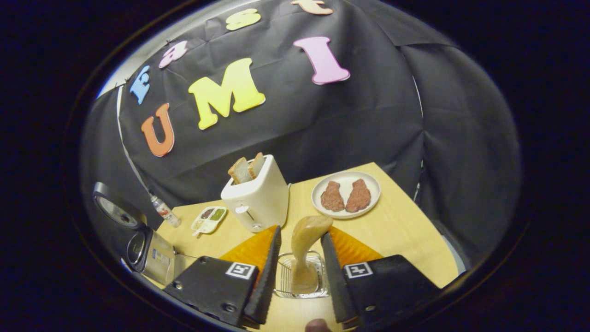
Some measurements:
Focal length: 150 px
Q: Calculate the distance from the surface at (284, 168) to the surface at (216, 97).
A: approx. 19.6 in
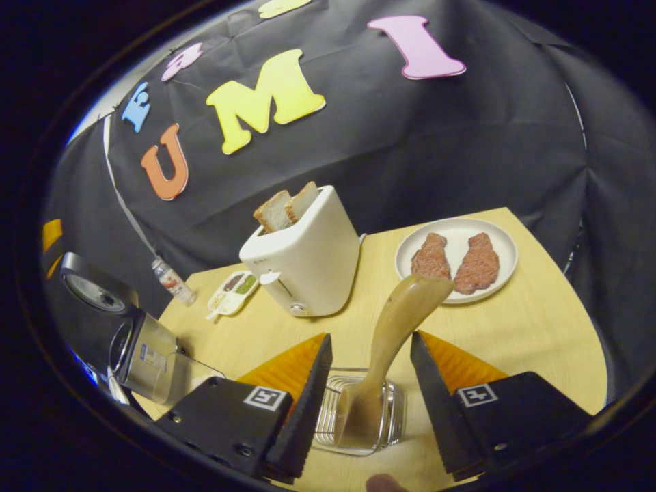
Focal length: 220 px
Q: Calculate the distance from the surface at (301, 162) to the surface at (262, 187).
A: approx. 5.9 in
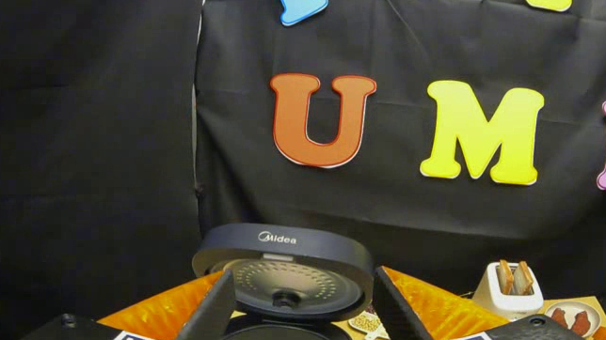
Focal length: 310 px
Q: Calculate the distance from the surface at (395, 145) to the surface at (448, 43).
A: approx. 13.6 in
